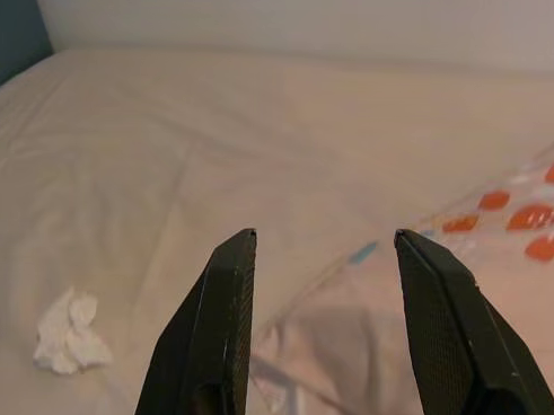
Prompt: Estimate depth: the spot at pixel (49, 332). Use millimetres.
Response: 422 millimetres.

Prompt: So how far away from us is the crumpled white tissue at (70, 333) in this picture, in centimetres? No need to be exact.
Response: 42 centimetres.

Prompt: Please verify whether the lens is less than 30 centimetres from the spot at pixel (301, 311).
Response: No.

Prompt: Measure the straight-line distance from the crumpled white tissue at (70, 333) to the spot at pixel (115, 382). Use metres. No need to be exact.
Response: 0.07 metres.

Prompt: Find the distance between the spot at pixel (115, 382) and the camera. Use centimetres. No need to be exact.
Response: 39 centimetres.

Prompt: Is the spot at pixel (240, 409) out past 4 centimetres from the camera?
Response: Yes.

